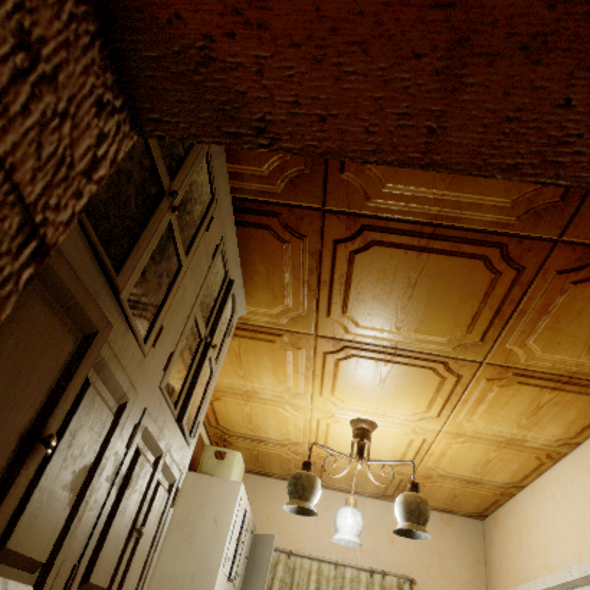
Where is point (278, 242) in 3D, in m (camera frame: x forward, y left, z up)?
(1.89, 0.07, 0.22)

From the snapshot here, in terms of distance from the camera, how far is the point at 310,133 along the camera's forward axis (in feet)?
1.84

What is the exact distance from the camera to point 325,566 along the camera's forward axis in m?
3.82

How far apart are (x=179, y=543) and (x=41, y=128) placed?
9.68 ft

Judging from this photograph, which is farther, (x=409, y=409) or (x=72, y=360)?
(x=409, y=409)

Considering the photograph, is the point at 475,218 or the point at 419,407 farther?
the point at 419,407

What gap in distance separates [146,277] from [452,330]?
4.87ft

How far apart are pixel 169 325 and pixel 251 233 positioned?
0.69 m

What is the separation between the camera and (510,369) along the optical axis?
226 cm

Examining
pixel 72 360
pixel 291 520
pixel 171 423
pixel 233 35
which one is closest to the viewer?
pixel 233 35

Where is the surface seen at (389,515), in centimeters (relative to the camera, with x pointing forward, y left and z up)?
(415, -85, -197)

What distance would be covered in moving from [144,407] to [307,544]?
339cm

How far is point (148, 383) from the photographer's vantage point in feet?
4.01

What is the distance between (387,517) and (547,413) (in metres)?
2.18

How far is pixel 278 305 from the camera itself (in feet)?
7.30

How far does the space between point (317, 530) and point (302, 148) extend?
416cm

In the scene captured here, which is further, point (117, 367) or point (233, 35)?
point (117, 367)

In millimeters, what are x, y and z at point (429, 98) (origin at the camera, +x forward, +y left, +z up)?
(499, -148, 216)

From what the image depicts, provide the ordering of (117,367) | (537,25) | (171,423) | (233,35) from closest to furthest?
1. (537,25)
2. (233,35)
3. (117,367)
4. (171,423)

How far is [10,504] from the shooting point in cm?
70

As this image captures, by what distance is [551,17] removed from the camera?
42cm

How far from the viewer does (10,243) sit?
423 millimetres

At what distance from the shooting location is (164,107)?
0.57 metres
